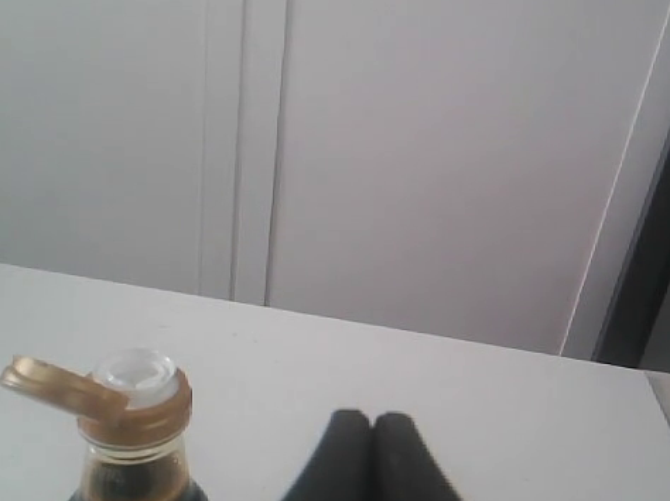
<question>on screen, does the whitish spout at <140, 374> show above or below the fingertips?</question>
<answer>above</answer>
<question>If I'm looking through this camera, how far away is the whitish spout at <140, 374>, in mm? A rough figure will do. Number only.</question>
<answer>261</answer>
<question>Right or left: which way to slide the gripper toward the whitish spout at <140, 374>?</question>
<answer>left</answer>
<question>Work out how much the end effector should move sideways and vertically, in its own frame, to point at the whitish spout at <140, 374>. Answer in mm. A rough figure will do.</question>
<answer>left by 84, then down by 53</answer>
